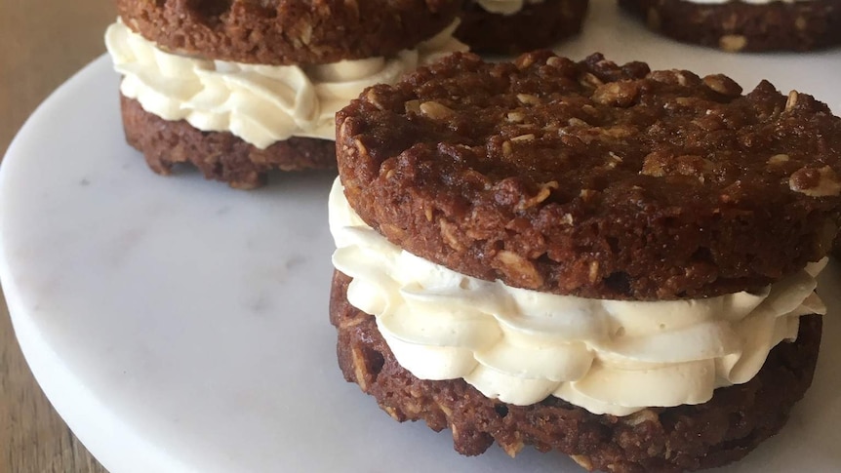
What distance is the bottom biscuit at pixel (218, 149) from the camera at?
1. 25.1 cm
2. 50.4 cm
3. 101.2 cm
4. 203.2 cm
1
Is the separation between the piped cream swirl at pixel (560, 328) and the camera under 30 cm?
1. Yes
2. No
1
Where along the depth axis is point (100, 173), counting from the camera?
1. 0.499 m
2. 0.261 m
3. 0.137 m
2
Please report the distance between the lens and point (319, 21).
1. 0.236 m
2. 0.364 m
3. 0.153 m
1
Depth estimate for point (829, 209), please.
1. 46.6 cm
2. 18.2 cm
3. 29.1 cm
2
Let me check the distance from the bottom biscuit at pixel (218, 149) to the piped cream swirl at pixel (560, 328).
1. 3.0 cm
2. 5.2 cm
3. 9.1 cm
3
